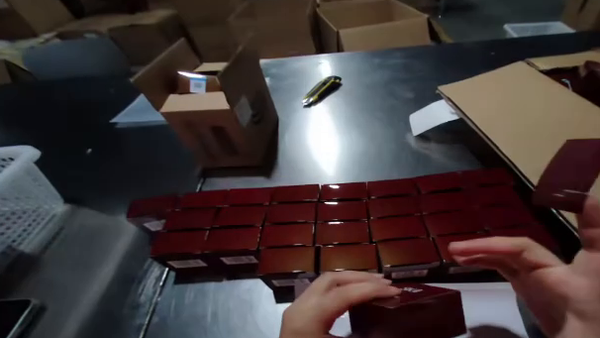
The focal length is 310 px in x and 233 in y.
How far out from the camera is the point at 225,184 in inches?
22.53

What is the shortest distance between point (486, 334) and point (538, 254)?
17.1 cm

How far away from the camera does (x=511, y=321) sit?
0.26m

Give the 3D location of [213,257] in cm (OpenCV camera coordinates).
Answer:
(-10.2, 13.6, 36.6)

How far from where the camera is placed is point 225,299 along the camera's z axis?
1.179 ft

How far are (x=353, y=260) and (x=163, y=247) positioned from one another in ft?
0.75

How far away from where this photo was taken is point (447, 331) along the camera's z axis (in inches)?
6.96

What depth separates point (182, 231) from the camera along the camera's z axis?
404 mm

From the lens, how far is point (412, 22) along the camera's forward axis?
1.86m

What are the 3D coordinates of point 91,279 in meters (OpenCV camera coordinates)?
(-0.353, 0.250, 0.552)

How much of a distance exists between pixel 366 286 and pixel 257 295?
0.21 meters

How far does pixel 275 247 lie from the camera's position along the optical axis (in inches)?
13.69

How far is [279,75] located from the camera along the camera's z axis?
0.95 m

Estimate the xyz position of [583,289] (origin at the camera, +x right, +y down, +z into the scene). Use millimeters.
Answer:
(162, 88, 140)

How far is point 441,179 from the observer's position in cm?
40.0
